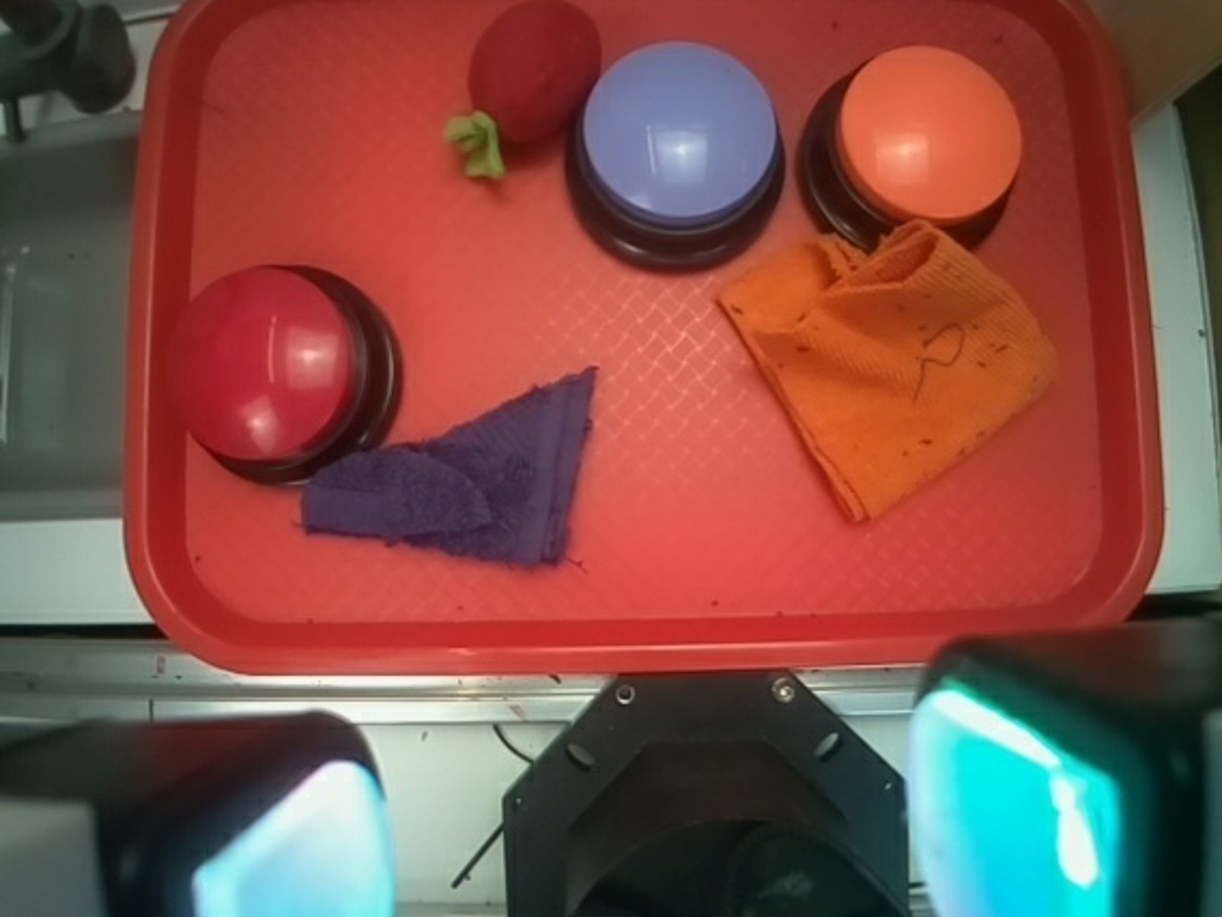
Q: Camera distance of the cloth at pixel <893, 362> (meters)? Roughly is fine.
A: 0.26 m.
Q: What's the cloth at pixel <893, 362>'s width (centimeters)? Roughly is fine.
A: 9 cm.
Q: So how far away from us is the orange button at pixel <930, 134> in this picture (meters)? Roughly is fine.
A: 0.25 m.
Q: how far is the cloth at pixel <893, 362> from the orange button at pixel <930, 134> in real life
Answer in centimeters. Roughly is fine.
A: 8 cm.
